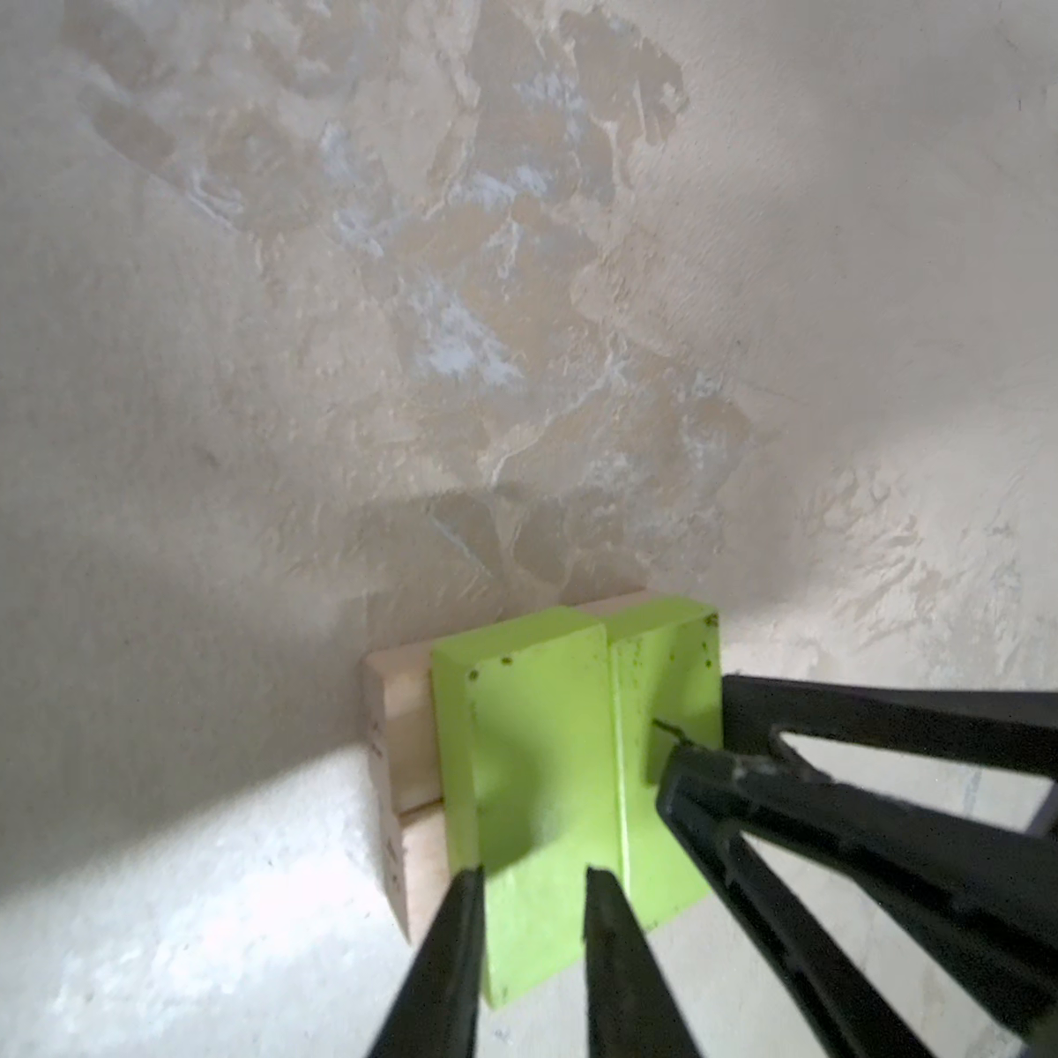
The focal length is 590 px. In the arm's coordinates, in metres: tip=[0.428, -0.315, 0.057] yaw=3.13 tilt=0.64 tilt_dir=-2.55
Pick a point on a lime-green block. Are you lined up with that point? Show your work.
Lime-green block: at (520, 677)
Where the gripper would land, going straight down: (503, 822)
Gap right in the picture ~ 0.004 m
Gap up in the picture ~ 0.023 m
Picture right, in the arm's axes = (cos(yaw), sin(yaw)) = (cos(3.13), sin(3.13)) = (-1.000, 0.012)
Picture up, in the arm's axes = (-sin(yaw), cos(yaw)) = (-0.012, -1.000)
Move = gap right * picture right + gap up * picture up = 0.004 * (-1.000, 0.012) + 0.023 * (-0.012, -1.000) = (-0.004, -0.023) m
Goal = tip + move = (0.428, -0.315) + (-0.004, -0.023) = (0.424, -0.338) m
Distance to move = sqrt((-0.004)**2 + (-0.023)**2) = 0.023 m
Lined up (within 0.02 m)? 0.023 >= 0.02, so no
